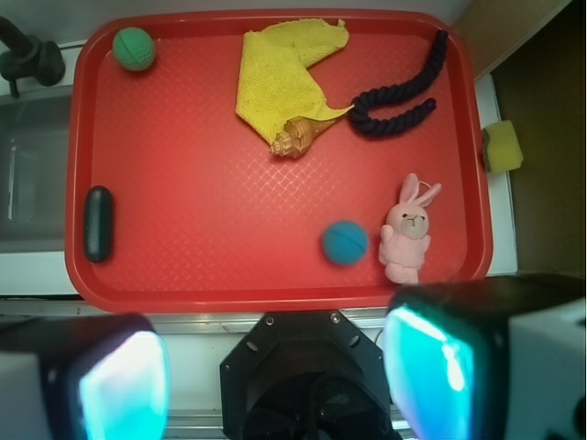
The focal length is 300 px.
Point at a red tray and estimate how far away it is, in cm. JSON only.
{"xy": [211, 210], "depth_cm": 30.6}
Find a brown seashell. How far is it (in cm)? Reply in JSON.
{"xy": [299, 137], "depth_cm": 29.7}
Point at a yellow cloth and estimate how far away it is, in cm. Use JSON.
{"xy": [280, 77], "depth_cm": 30.7}
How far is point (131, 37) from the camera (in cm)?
28.9
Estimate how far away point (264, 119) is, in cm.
30.8
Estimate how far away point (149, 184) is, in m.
0.308
